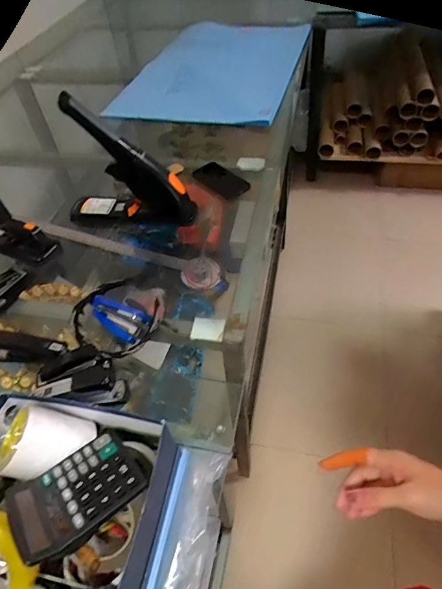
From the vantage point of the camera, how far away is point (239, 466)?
1405 millimetres

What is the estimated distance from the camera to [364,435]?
198.3cm

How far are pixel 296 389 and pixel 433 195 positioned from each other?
154.1 centimetres

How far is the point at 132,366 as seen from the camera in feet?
5.269

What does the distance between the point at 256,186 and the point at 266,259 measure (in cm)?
75.4

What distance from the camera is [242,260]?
2.024m

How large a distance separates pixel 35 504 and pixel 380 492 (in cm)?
39.3

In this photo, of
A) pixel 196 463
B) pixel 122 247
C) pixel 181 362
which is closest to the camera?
pixel 196 463

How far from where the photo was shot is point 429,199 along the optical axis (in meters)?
2.524

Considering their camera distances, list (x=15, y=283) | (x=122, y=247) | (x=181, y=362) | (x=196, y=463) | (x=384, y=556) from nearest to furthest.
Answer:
(x=196, y=463), (x=15, y=283), (x=122, y=247), (x=384, y=556), (x=181, y=362)

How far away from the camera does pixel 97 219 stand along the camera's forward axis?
103.9cm

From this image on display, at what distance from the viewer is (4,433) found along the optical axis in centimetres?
56.9

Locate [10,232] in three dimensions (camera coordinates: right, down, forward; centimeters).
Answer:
(-49.5, -14.6, 93.9)

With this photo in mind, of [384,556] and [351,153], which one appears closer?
[384,556]

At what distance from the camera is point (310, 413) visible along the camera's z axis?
203.4cm

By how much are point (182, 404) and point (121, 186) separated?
889mm

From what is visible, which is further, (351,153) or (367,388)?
(351,153)

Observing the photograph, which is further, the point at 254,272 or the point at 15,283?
the point at 254,272

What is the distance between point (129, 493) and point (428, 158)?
245.4cm

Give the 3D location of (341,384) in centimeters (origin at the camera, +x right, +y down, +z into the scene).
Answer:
(58.2, 43.8, 193.2)

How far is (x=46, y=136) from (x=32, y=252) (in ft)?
5.173

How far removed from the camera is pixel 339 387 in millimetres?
1941

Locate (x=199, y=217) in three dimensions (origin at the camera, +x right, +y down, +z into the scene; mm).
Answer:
(-110, -405, 2086)
